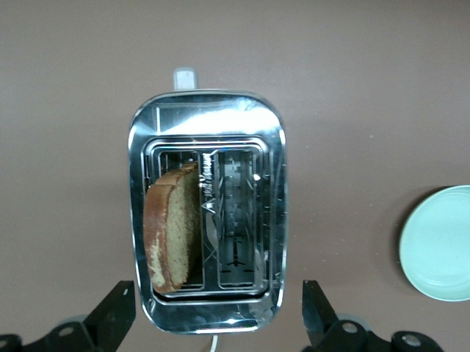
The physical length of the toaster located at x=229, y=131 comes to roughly 24.6 centimetres.
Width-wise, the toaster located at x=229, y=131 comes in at 15.0 centimetres.
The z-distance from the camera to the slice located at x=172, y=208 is 24.4 centimetres.
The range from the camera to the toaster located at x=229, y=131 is 26.3 centimetres.
